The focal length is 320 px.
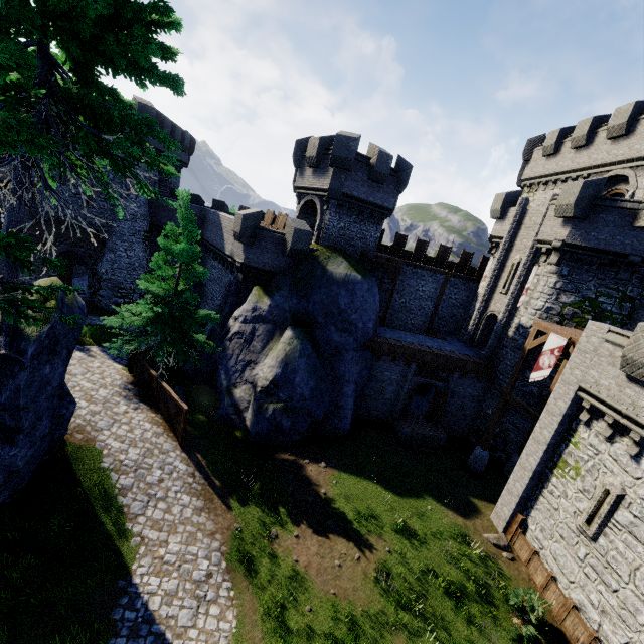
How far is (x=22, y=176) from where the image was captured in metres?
6.23

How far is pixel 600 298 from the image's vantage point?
17797mm

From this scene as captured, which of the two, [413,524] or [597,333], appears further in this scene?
[413,524]

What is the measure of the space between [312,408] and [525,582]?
11976 millimetres

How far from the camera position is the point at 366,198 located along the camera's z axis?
21953 mm

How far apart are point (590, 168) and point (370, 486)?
25832 mm

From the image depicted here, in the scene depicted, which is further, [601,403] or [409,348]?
[409,348]

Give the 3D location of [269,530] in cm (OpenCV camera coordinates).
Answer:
(-214, 844, 1302)

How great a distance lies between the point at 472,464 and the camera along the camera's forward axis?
779 inches

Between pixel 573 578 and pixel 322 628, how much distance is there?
9870mm

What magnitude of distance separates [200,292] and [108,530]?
72.9ft

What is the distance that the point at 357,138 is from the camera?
63.3ft

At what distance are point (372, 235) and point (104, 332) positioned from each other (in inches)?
845

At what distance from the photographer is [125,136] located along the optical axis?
6.59 meters

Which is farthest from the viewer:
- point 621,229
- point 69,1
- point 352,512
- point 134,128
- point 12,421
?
point 621,229

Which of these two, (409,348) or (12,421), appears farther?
(409,348)

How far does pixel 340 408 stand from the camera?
65.3ft

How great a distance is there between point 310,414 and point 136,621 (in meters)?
10.9

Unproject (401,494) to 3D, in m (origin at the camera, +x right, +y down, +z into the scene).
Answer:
(4.09, 8.83, 16.47)

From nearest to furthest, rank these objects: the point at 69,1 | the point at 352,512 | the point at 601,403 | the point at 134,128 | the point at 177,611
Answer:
1. the point at 69,1
2. the point at 134,128
3. the point at 177,611
4. the point at 601,403
5. the point at 352,512

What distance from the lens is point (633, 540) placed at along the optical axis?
1076cm

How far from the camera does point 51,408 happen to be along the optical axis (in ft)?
27.5

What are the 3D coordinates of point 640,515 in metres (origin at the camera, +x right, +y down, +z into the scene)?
(10.60, 6.45, 10.72)
